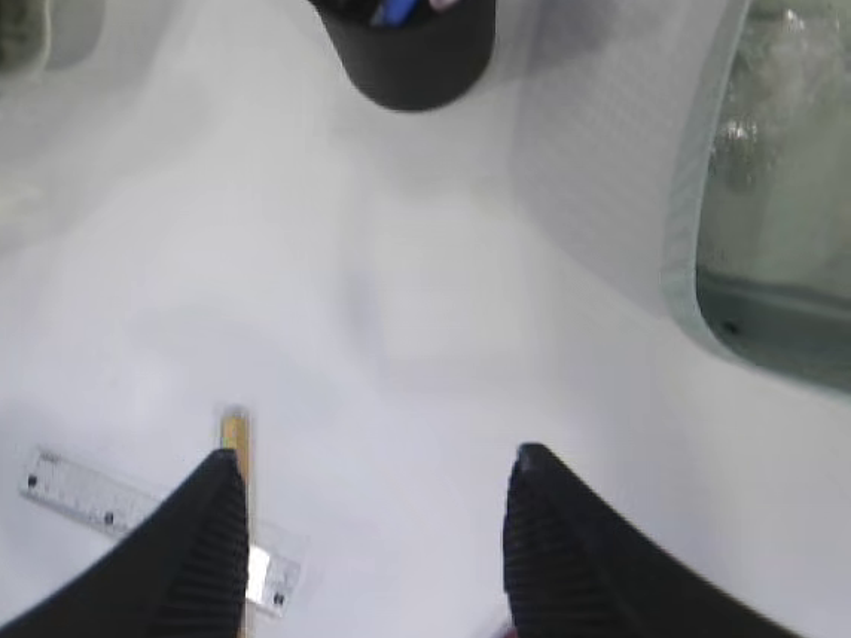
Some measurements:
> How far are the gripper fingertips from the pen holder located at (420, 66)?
approx 22.9 cm
